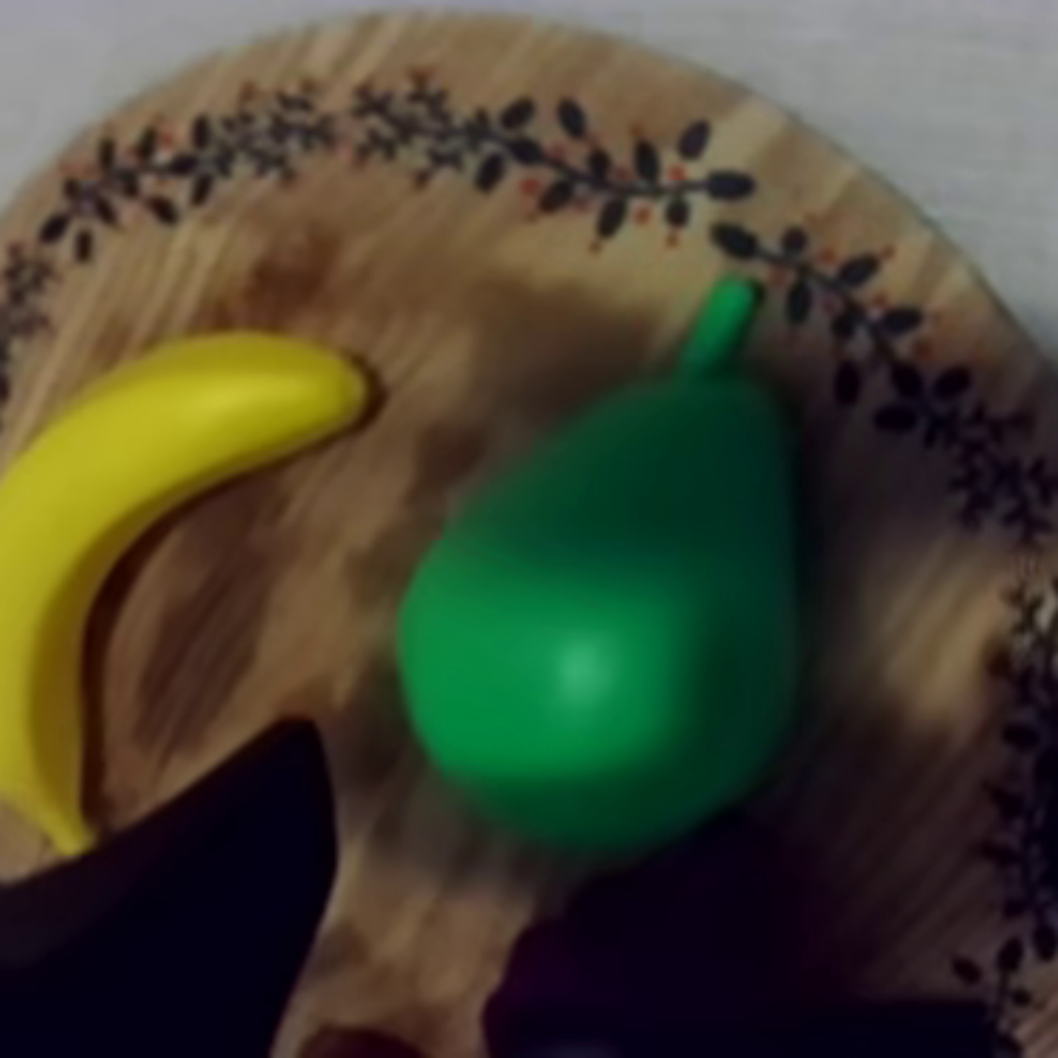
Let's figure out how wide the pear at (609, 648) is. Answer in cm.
7.6 cm

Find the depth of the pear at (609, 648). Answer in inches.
6.4 in

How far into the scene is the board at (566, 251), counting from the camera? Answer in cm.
20.4 cm

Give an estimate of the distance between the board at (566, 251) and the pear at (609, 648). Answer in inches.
3.3 in

